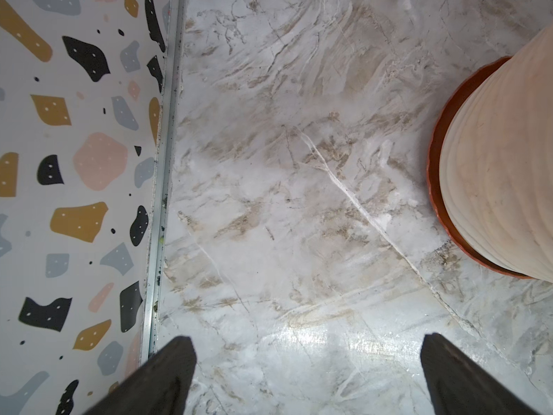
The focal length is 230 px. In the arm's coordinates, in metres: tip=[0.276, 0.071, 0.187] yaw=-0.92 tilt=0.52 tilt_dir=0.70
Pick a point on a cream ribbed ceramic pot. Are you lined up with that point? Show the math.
Cream ribbed ceramic pot: pixel (546, 203)
Going straight down, the gripper lands at: (313, 268)
Offset right in the picture ~ 0.131 m
Offset up in the picture ~ 0.058 m
Picture right, in the arm's axes = (cos(yaw), sin(yaw)) = (cos(-0.92), sin(-0.92)) = (0.606, -0.796)
Picture up, in the arm's axes = (-sin(yaw), cos(yaw)) = (0.796, 0.606)
Move = offset right * picture right + offset up * picture up = 0.131 * (0.606, -0.796) + 0.058 * (0.796, 0.606) = (0.126, -0.069) m
Goal = tip + move = (0.276, 0.071) + (0.126, -0.069) = (0.402, 0.002) m
Length of the move = sqrt(0.126**2 + (-0.069)**2) = 0.144 m
Lined up (within 0.02 m)? 0.144 >= 0.02, so no
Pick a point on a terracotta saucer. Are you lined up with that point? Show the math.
Terracotta saucer: pixel (491, 265)
Going straight down, the gripper lands at: (313, 268)
Offset right in the picture ~ 0.185 m
Offset up in the picture ~ 0.006 m
Picture right, in the arm's axes = (cos(yaw), sin(yaw)) = (cos(-0.92), sin(-0.92)) = (0.606, -0.796)
Picture up, in the arm's axes = (-sin(yaw), cos(yaw)) = (0.796, 0.606)
Move = offset right * picture right + offset up * picture up = 0.185 * (0.606, -0.796) + 0.006 * (0.796, 0.606) = (0.117, -0.144) m
Goal = tip + move = (0.276, 0.071) + (0.117, -0.144) = (0.393, -0.073) m
Length of the move = sqrt(0.117**2 + (-0.144)**2) = 0.186 m
Lined up (within 0.02 m)? 0.186 >= 0.02, so no
